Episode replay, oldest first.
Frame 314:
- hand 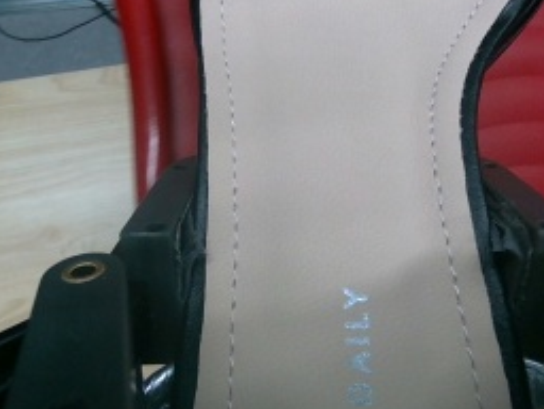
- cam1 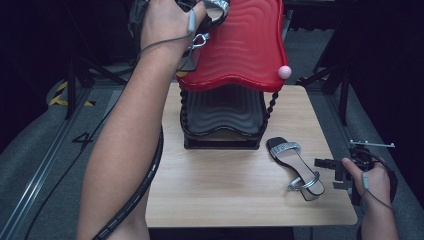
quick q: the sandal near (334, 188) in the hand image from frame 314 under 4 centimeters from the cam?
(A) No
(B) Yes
A
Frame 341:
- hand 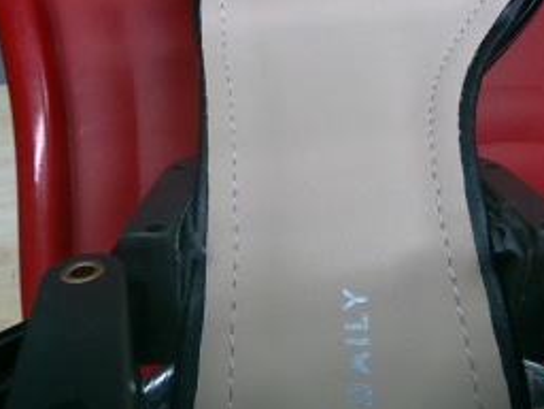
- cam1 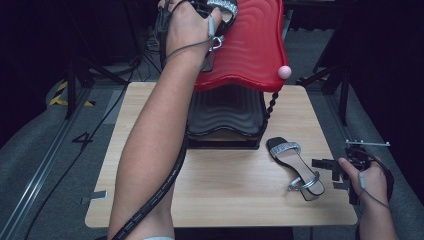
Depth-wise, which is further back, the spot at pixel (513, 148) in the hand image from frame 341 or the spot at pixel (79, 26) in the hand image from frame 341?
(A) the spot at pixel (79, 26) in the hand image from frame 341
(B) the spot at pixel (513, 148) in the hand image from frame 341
B
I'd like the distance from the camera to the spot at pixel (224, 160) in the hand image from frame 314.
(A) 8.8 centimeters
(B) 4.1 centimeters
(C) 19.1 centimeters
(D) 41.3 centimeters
A
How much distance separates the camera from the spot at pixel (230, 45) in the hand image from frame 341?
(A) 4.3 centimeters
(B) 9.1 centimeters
B
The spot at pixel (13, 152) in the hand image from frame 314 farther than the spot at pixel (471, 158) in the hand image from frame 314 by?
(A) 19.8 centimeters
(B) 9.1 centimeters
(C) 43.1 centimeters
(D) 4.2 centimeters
C
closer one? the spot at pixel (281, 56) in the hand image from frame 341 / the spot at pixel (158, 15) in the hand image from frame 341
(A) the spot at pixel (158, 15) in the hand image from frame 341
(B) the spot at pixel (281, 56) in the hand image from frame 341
B
